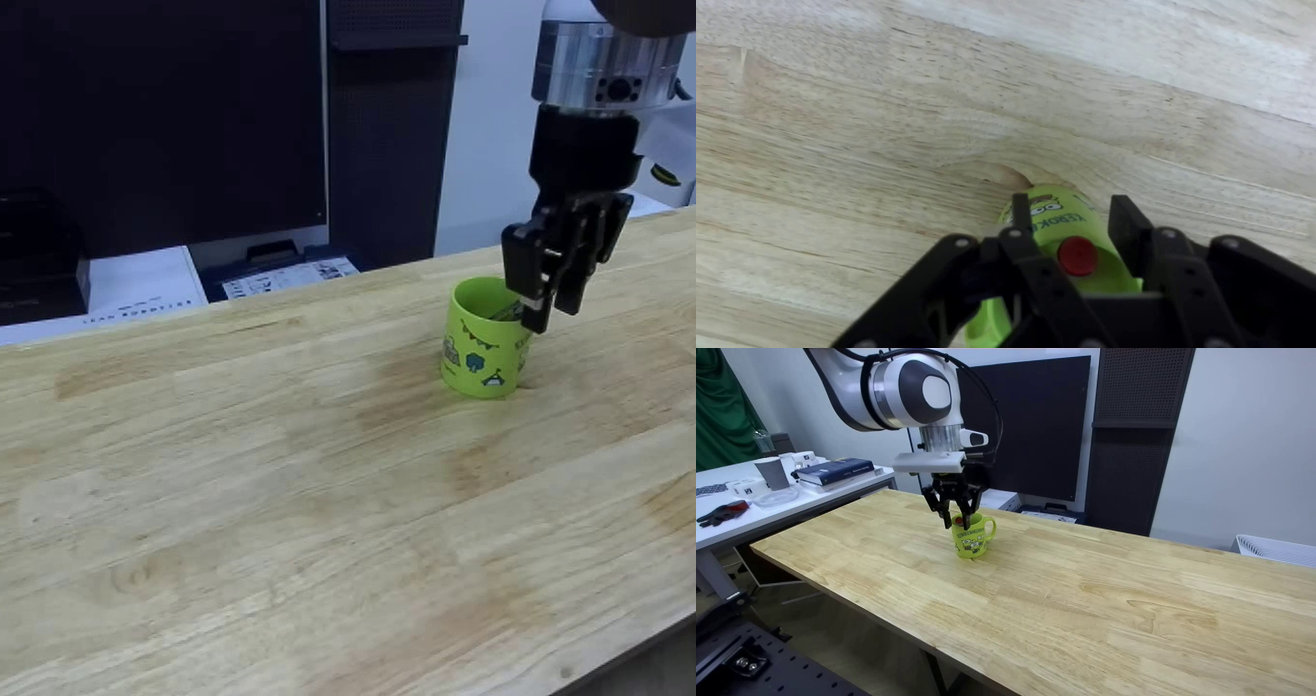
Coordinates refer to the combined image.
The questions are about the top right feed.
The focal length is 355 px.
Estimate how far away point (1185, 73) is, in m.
0.249
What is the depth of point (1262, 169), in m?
0.267
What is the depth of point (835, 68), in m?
0.250
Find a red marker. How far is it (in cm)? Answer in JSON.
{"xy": [1078, 257], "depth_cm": 15.9}
